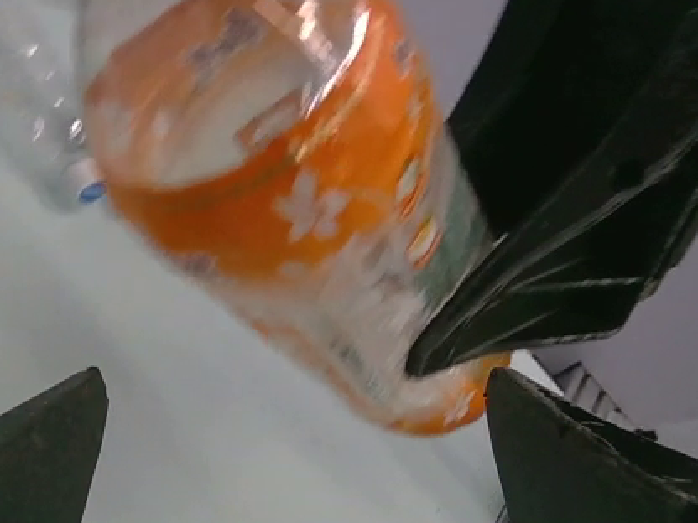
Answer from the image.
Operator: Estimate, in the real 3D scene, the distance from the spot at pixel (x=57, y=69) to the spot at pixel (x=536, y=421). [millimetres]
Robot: I get 599 mm.
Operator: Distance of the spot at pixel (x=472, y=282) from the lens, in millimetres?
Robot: It's roughly 200 mm from the lens.
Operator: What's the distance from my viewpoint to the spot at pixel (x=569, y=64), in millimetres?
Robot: Close to 215 mm.
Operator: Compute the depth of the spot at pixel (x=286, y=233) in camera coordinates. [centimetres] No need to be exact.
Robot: Somewhere near 15 cm.
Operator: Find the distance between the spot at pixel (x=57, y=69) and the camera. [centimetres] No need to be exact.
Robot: 59 cm or so.
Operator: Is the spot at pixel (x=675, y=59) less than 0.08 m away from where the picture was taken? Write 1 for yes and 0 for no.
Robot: 0
